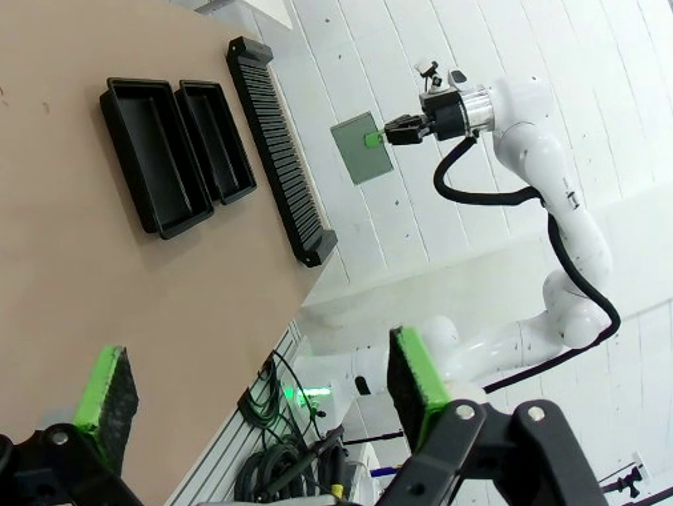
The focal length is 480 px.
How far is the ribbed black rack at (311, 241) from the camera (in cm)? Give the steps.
Actual span ≈ 47.1 cm
Opposite edges: (242, 38), (321, 262)
Apparent span = √((321 − 242)² + (262 − 38)²) = 238 px
Distance from the camera = focal length × actual span ÷ apparent span = 480 × 47.1 ÷ 238 = 95.0 cm
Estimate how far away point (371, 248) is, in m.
2.124
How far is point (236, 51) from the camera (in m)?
0.908
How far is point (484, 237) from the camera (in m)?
1.966
